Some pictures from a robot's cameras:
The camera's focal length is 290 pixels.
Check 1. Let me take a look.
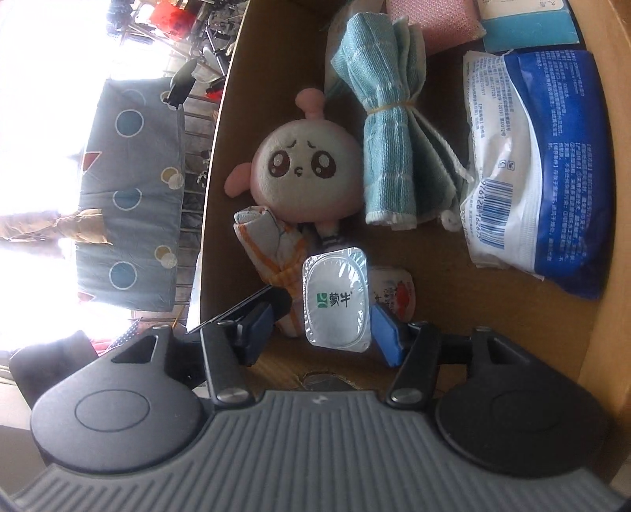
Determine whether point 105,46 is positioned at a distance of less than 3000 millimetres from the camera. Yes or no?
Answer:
yes
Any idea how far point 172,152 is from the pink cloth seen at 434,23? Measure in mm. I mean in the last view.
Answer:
They're about 2422 millimetres apart.
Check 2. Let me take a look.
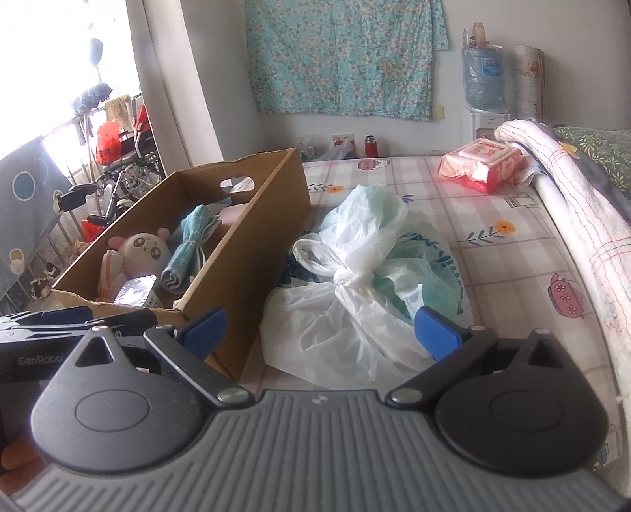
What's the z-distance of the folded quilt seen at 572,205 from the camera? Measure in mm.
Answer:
Its depth is about 331 millimetres.
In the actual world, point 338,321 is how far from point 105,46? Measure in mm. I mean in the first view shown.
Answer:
It's about 2828 millimetres.
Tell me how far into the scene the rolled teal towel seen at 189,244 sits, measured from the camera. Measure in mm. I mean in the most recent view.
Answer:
The camera is 425 millimetres from the rolled teal towel seen at 189,244.
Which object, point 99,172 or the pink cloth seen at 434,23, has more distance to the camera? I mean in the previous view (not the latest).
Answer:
Point 99,172, I'd say.
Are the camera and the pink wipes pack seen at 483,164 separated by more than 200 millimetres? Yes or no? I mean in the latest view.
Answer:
yes
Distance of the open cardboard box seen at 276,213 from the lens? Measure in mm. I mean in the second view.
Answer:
Depth: 419 millimetres.
